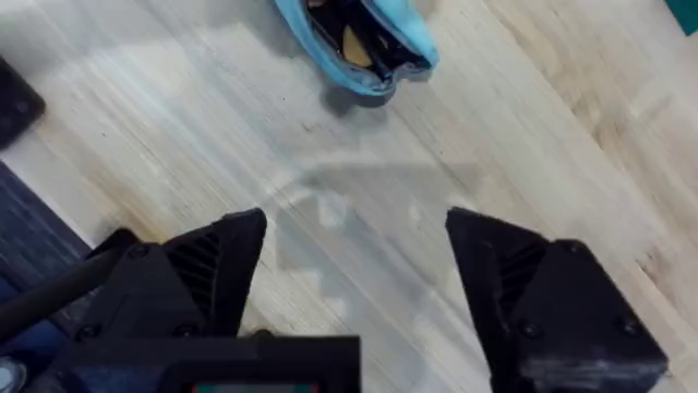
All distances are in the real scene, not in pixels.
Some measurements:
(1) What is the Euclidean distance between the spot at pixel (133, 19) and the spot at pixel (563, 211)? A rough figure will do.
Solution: 465 mm
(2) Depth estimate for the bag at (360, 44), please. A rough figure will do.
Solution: 358 mm
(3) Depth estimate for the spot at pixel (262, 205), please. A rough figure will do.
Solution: 400 mm
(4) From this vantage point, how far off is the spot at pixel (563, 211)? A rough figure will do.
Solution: 415 mm
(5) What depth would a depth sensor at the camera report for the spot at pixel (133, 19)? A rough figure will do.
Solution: 375 mm
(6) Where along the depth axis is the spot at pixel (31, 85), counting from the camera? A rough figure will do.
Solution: 377 mm
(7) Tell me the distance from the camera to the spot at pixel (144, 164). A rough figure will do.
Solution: 390 mm
